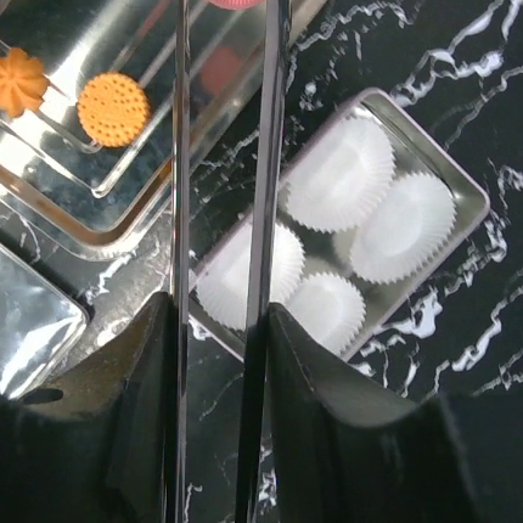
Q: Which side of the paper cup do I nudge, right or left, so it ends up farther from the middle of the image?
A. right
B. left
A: B
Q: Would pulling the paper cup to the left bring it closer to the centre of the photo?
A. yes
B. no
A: A
